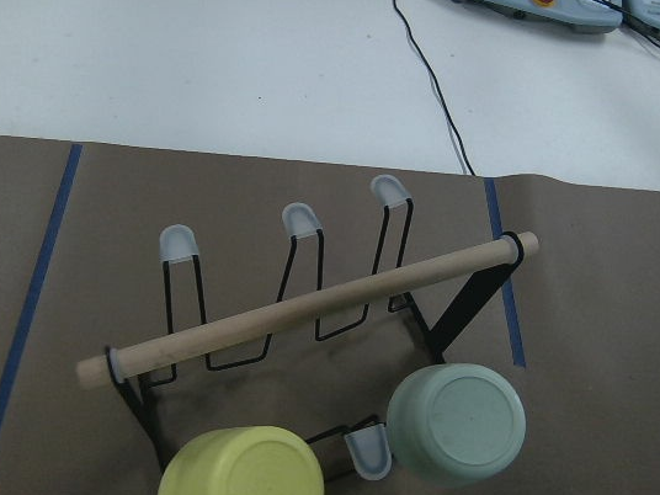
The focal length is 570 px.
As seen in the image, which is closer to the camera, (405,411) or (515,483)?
(405,411)

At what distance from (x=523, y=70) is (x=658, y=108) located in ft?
0.657

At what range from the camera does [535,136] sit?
0.769 m

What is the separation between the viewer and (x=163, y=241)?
32.1cm

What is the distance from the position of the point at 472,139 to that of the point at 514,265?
45.3 centimetres

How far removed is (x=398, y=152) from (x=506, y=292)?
26.7cm

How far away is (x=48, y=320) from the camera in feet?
1.459

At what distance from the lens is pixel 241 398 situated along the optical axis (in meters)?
0.436

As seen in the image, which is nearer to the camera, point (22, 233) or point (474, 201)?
point (22, 233)

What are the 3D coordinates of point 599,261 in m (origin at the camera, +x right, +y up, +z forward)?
(0.256, -0.013, 0.551)

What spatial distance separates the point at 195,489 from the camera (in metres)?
0.268

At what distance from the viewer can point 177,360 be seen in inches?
10.67

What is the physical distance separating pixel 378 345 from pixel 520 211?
0.209 metres

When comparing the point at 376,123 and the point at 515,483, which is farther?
the point at 376,123

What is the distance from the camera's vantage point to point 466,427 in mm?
298

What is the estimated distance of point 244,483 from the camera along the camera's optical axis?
0.260 metres

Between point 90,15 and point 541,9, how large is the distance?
0.645m

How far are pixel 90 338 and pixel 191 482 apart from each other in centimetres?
21.1

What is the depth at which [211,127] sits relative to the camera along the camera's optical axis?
699 mm

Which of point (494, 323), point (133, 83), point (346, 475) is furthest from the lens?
point (133, 83)

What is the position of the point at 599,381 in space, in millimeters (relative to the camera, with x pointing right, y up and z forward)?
(228, -113, 491)

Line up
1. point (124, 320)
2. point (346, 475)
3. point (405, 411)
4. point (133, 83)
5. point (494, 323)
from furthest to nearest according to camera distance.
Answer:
1. point (133, 83)
2. point (494, 323)
3. point (124, 320)
4. point (346, 475)
5. point (405, 411)

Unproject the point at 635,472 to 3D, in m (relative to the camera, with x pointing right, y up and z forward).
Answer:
(0.241, -0.177, 0.456)
